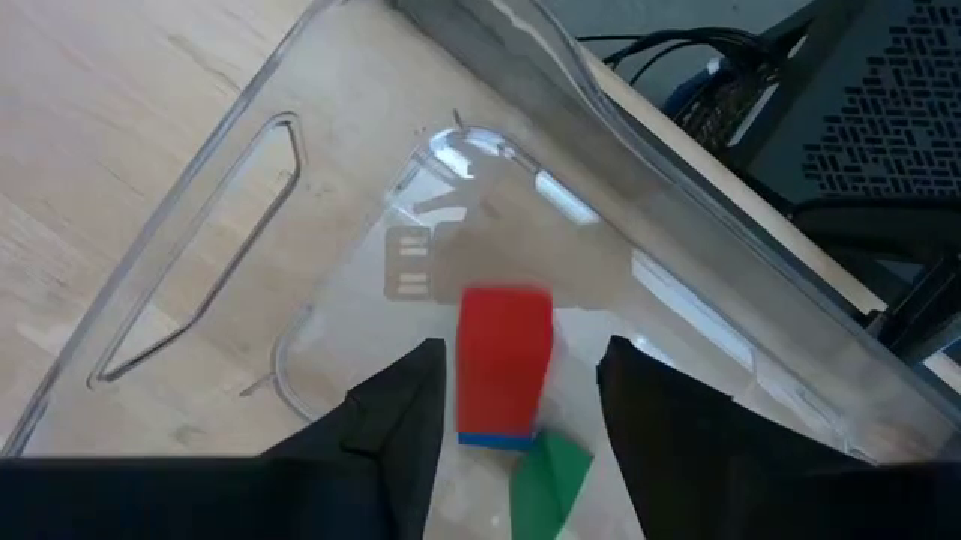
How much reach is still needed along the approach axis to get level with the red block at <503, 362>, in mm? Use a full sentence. Projected onto the approach axis, the distance from the fingertips to the red block at <503, 362> comes to 60mm.
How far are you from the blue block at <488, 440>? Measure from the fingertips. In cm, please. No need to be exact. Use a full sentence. The straight-line distance between the gripper tips and the blue block at <488, 440> is 10cm.
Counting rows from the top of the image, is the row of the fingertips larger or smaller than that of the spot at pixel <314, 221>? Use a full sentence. The row number is larger for the fingertips.
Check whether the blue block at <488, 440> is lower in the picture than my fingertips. Yes.
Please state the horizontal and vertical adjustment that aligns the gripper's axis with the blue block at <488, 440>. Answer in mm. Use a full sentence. The sideways and vertical offset from the gripper's axis to the blue block at <488, 440> is 8mm to the left and 78mm down.
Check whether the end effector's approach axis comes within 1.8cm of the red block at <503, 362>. no
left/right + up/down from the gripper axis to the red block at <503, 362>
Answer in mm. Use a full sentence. The sideways and vertical offset from the gripper's axis to the red block at <503, 362> is 2mm to the left and 38mm down.
